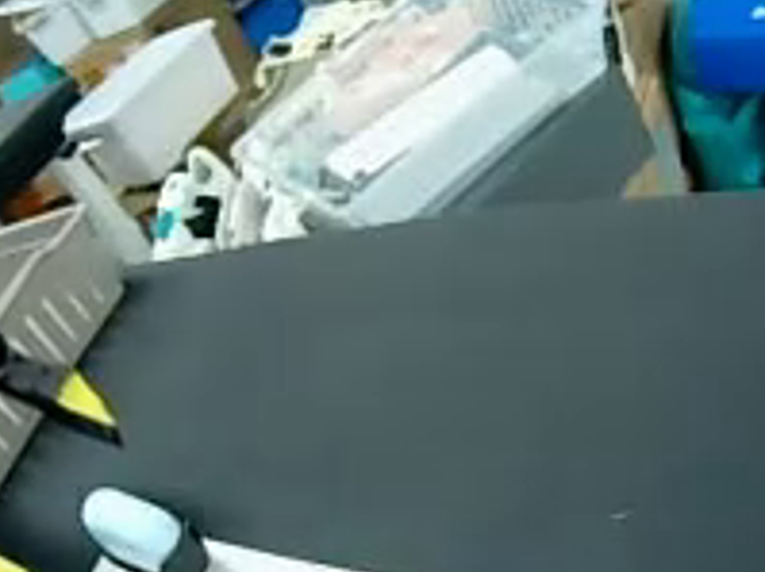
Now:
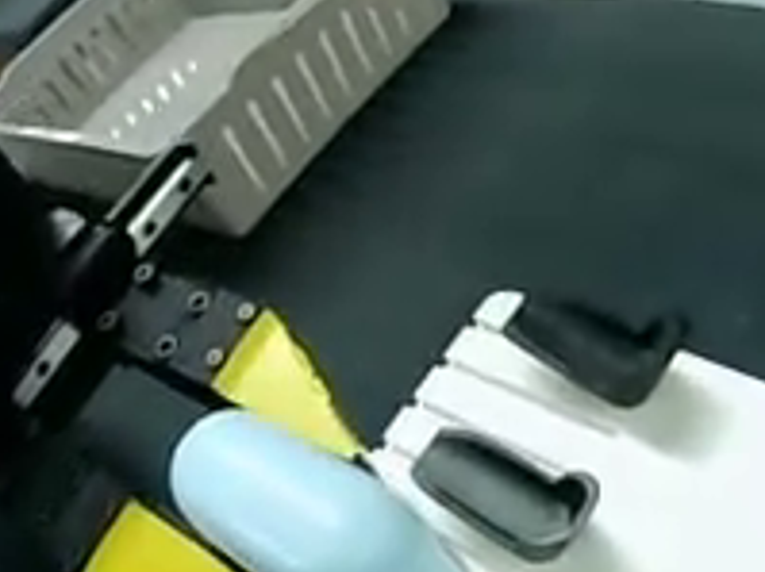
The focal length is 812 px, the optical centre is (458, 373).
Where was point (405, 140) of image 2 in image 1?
hidden
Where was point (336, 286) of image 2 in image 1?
[36, 535]
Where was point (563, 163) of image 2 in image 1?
[179, 411]
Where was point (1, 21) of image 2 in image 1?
out of view
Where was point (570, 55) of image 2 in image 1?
[197, 314]
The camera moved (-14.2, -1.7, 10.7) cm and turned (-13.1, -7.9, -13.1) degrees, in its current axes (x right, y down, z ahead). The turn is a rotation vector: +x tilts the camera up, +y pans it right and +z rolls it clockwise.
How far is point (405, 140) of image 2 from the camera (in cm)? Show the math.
Same point in image 1: hidden, so can't triangulate
Estimated depth ≈ 42.8 cm
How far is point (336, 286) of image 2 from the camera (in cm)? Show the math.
Same point in image 1: (36, 535)
Lens distortion: too large to triangulate
Estimated depth ≈ 37.7 cm
